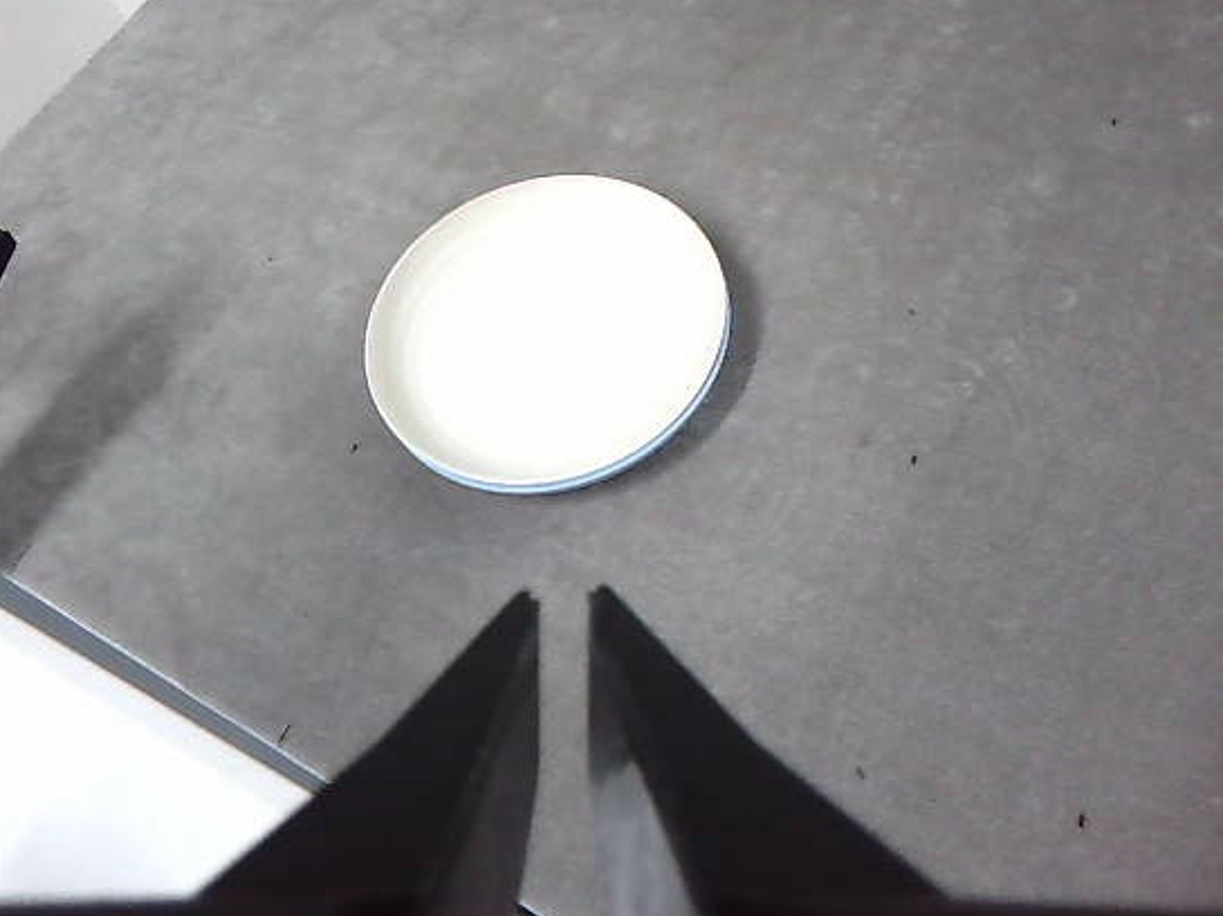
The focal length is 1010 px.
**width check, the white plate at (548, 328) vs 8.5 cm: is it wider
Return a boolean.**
True

